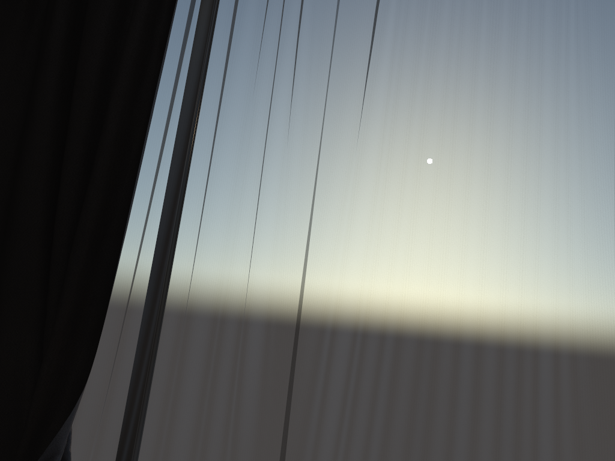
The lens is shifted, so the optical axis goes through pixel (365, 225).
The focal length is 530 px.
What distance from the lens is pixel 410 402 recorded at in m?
1.83

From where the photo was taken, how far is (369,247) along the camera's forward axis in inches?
79.1

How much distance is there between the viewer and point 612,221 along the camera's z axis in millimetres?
1791

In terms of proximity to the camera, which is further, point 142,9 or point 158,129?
point 158,129

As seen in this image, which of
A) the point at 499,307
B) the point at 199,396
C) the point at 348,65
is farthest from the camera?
the point at 348,65

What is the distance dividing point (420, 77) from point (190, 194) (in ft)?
3.49

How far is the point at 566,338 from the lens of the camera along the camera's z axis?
1755 mm

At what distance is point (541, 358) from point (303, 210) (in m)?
1.02

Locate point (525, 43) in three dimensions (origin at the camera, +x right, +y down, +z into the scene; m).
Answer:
(0.61, -0.69, 2.01)

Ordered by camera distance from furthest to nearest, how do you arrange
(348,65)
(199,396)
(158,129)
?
(158,129) > (348,65) > (199,396)

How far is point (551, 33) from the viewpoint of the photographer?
1.97 meters

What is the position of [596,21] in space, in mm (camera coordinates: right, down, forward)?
(858, -757, 1966)

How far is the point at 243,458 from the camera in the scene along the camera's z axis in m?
1.89

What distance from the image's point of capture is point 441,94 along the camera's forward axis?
207 centimetres

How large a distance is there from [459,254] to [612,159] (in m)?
0.62

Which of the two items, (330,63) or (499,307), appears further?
(330,63)

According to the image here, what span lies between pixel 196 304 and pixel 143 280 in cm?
27

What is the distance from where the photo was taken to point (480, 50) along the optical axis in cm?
208

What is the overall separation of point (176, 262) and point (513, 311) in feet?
4.35

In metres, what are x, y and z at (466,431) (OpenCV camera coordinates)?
(0.33, 0.68, 1.73)

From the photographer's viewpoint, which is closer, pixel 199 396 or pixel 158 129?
pixel 199 396

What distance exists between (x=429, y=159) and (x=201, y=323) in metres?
1.08

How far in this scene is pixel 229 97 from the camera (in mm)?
2224
